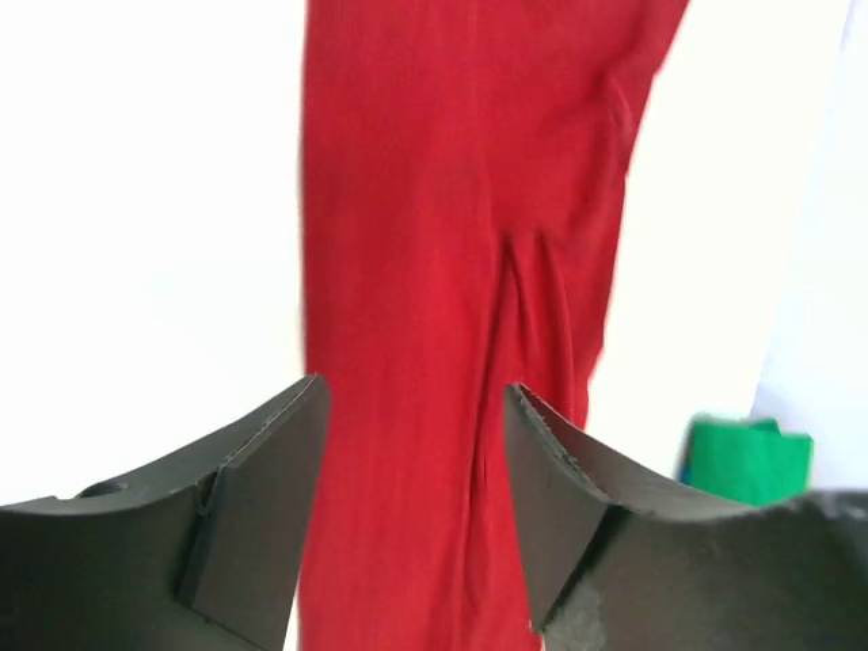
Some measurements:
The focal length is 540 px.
[request] Do you need to move left to be aligned with the red cloth at 471,125?
[reply] No.
[request] How far forward of the tool tip is the red cloth at 471,125, along the tool axis?
[reply] Approx. 16.4 cm.
